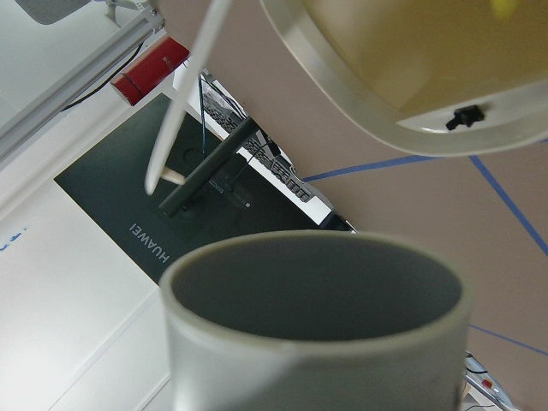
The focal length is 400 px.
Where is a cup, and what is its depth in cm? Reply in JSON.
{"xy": [317, 300], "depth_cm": 14.9}
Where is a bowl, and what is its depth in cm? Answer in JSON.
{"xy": [411, 77], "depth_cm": 19.2}
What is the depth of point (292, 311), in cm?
14.8
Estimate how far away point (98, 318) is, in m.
2.420
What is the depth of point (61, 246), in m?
2.382
